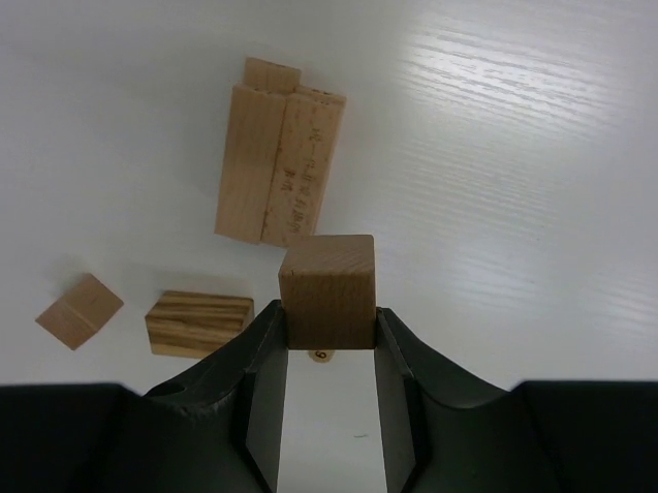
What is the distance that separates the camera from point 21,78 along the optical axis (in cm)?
21.5

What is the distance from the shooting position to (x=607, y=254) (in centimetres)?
22.6

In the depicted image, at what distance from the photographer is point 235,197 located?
204 millimetres

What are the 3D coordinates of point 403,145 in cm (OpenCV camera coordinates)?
(3.9, -5.3, 21.2)

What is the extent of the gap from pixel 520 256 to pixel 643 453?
0.221 metres

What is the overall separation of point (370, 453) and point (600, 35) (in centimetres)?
30.9

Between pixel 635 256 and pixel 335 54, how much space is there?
0.200 m

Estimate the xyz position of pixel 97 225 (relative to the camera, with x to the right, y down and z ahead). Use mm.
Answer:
(-143, -13, 252)

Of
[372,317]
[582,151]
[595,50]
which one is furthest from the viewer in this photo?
[582,151]

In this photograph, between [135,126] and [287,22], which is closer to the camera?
[287,22]

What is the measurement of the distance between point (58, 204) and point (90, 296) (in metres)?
0.060

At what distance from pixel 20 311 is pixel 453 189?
30.6 cm

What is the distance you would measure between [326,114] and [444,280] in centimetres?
12.4

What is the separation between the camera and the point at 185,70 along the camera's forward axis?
206mm

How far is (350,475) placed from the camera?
33.5 centimetres

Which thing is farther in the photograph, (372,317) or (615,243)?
(615,243)

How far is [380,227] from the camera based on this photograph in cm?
23.4

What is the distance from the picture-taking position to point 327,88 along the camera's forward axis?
0.666 ft

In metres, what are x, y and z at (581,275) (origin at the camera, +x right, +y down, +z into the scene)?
(0.148, 0.017, 0.234)

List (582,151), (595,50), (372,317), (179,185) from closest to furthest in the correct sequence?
(372,317), (595,50), (582,151), (179,185)

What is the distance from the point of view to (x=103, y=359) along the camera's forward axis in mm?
303

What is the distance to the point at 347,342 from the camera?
0.446 ft

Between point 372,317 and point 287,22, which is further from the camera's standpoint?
point 287,22
